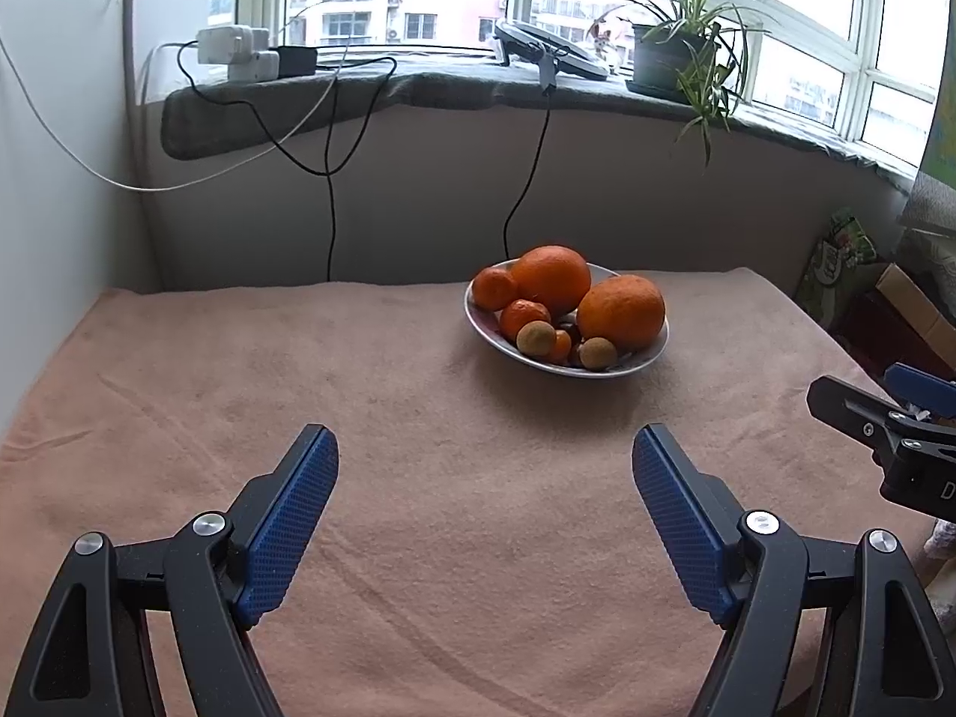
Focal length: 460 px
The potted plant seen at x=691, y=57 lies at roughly 51.2 centimetres from the camera.
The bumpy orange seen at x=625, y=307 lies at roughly 33.7 centimetres from the camera.
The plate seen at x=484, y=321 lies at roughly 37.6 centimetres from the camera.
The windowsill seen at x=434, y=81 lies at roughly 49.0 centimetres from the camera.
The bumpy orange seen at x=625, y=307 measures 6.6 centimetres across.
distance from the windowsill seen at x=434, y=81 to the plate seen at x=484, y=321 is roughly 30.3 centimetres
